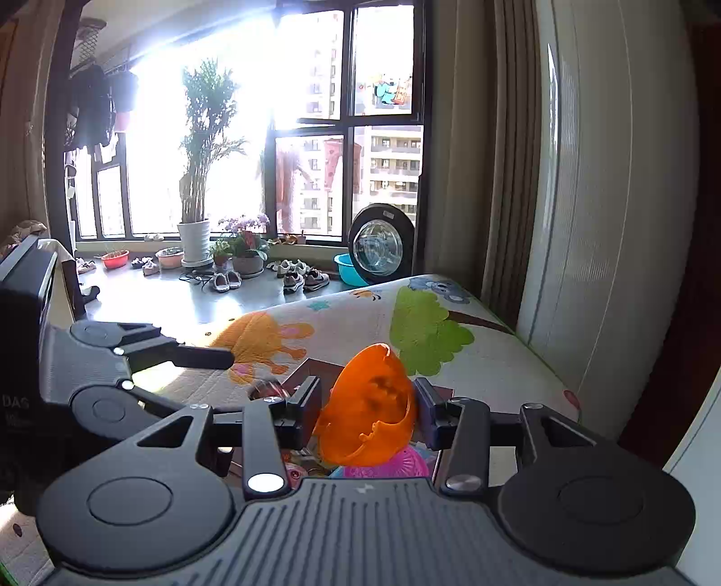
How far do you reckon the surface at x=272, y=142 is from the surface at x=336, y=503?
=> About 9.7 ft apart.
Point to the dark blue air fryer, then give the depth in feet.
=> There isn't a dark blue air fryer in this view.
What's the depth of the surface at x=461, y=48 in this frame?
=> I'd estimate 2.0 ft.
